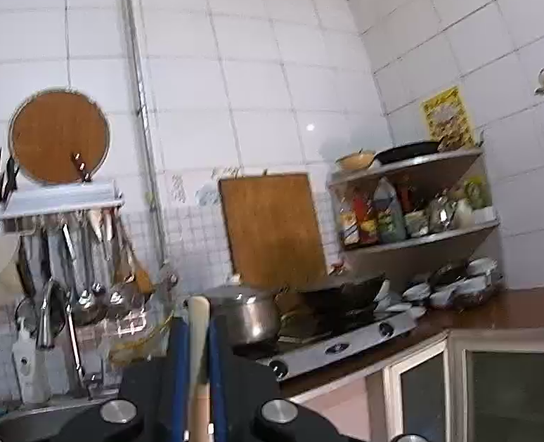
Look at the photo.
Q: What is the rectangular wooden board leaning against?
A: Wall
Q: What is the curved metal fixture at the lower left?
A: Faucet
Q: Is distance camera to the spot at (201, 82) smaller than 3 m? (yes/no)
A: yes
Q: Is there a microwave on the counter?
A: No, there is no microwave in view.
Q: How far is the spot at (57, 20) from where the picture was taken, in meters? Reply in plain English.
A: Its depth is about 1.45 m.
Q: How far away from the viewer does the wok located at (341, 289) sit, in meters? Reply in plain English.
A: About 1.37 m from the camera.
